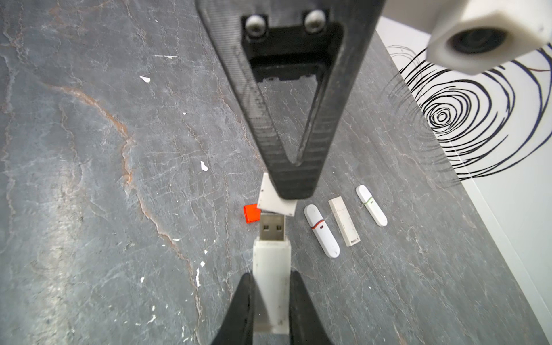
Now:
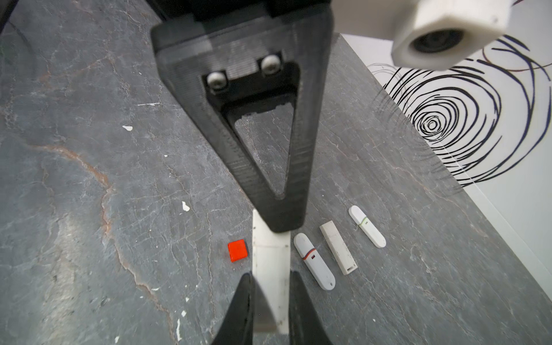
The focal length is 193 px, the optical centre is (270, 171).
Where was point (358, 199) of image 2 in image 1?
[365, 180]
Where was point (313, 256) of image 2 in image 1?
[321, 226]
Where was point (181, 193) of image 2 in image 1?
[200, 153]
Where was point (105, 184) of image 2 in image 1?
[124, 134]
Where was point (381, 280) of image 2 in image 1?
[379, 254]
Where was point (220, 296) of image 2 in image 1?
[236, 252]
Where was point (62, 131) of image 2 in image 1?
[78, 73]
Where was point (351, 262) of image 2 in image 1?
[355, 235]
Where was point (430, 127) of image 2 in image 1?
[440, 118]
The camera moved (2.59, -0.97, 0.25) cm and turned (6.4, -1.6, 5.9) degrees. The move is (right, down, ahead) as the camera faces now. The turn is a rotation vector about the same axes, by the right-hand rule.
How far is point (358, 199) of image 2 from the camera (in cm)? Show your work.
Same point in image 1: (365, 180)
Lens distortion: small
With the camera's turn undone = (365, 180) rotated by (-6.4, 1.6, -5.9) degrees = (374, 192)
Disparity in x = 374 - 358 = 16 px
Pixels from centre = 374 - 270 = 104 px
Depth = (focal length × move right - pixels from centre × move ahead) / disparity = (193 × 2.59 - 104 × 0.25) / 16 = (499.87 - 26) / 16 = 473.87 / 16 = 29.6 cm
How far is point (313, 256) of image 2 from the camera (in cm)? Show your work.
Same point in image 1: (321, 226)
Lens distortion: small, but non-square pixels can throw off triangulation
Depth by eye ≈ 21.3 cm
